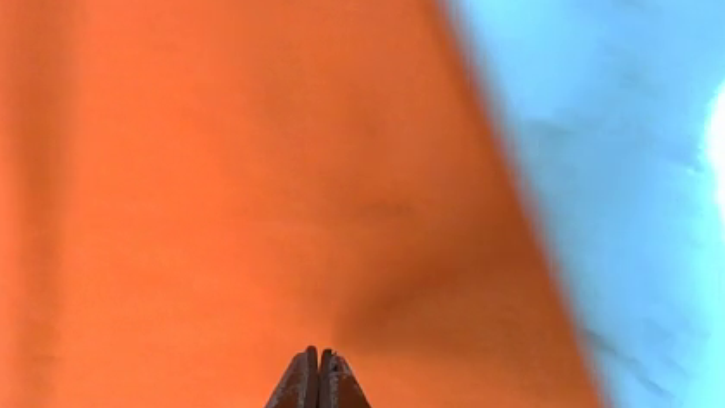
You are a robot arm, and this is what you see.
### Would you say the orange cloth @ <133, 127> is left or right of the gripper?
Left.

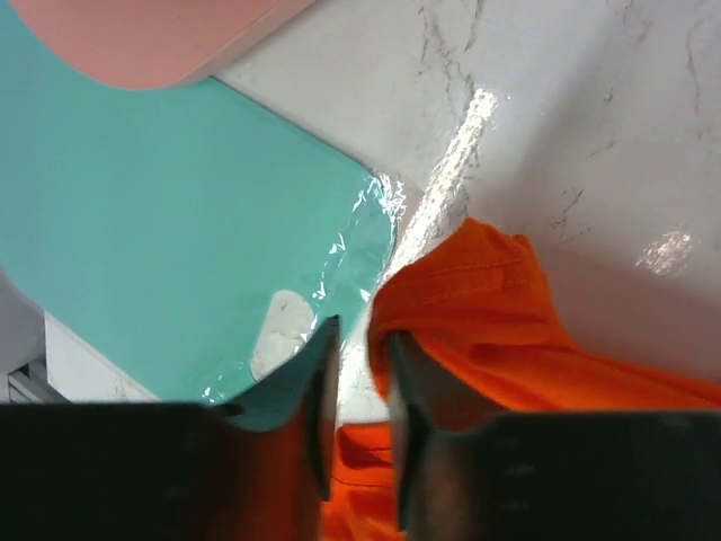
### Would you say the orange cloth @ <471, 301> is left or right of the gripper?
Right.

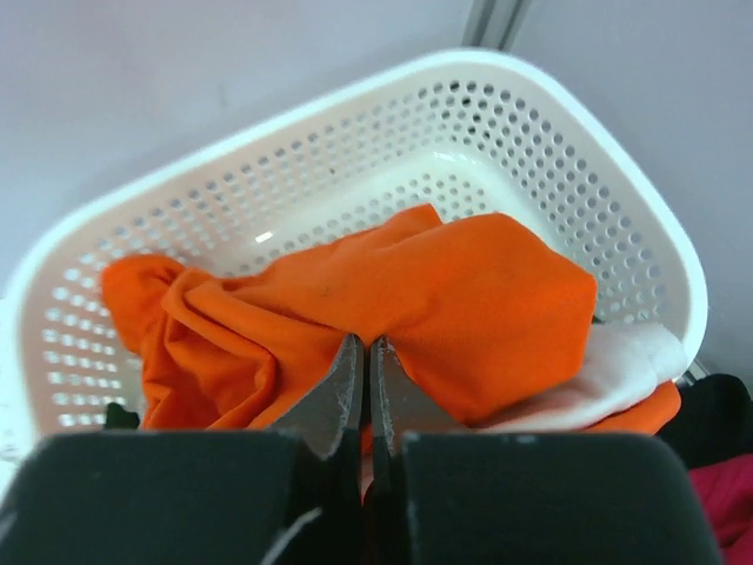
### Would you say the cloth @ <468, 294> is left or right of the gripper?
Right.

